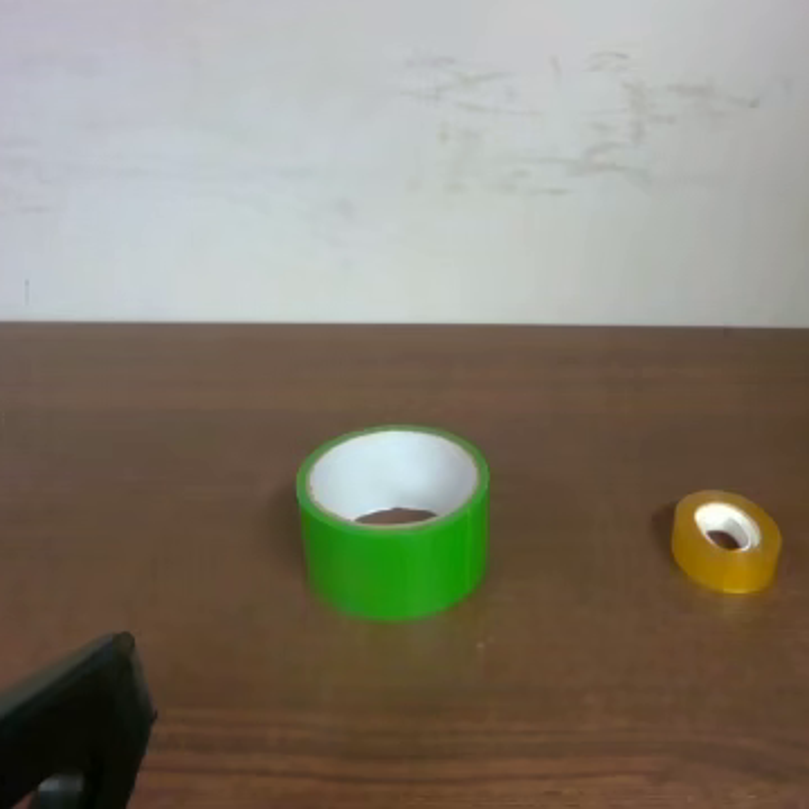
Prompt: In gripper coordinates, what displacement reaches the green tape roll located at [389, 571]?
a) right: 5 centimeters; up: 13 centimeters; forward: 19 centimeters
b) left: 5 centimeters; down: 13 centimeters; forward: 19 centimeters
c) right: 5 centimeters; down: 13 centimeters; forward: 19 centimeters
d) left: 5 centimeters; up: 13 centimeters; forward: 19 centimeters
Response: b

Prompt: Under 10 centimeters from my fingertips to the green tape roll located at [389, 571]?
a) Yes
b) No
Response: b

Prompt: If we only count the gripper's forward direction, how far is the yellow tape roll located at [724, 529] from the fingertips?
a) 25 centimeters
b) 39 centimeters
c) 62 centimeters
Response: a

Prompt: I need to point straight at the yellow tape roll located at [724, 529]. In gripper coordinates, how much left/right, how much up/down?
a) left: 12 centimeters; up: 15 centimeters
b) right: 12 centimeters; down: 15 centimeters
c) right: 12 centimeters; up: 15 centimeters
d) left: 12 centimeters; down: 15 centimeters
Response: b

